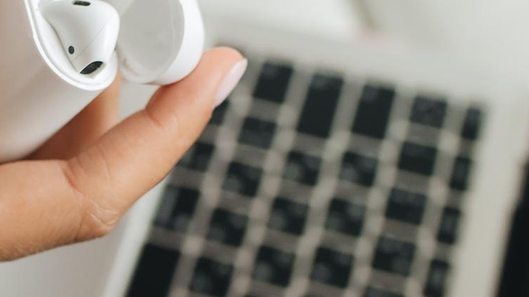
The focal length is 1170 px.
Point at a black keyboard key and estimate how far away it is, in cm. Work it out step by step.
Location: (320, 105)
Edge pixels: (311, 134), (329, 76)
Apparent size = √((329 - 311)² + (134 - 76)²) = 61 px
Actual size ≈ 1.9 cm
Depth = focal length × actual size / apparent size = 1170 × 1.9 / 61 = 36.4 cm
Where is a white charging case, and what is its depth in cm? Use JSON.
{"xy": [27, 51], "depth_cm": 25.0}
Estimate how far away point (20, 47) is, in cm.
25.2
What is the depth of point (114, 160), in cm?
26.4
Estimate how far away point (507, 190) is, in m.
0.357
